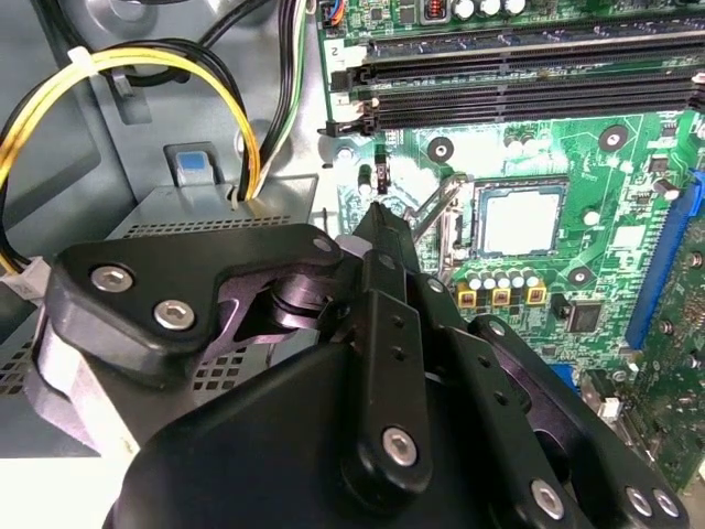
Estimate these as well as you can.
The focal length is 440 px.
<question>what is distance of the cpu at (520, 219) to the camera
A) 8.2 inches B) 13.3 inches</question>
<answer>A)</answer>
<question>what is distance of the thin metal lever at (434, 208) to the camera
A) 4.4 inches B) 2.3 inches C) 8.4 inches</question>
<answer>C)</answer>
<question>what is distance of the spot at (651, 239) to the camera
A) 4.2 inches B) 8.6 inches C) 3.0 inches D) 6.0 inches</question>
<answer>B)</answer>
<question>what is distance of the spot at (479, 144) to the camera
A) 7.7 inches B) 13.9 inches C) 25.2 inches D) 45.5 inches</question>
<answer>A)</answer>
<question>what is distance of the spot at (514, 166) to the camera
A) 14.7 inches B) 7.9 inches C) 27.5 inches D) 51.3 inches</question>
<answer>B)</answer>
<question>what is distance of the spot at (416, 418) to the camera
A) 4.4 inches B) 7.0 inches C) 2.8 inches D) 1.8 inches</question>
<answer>C)</answer>
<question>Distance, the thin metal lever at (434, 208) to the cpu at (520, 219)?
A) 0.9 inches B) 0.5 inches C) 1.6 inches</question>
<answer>C)</answer>
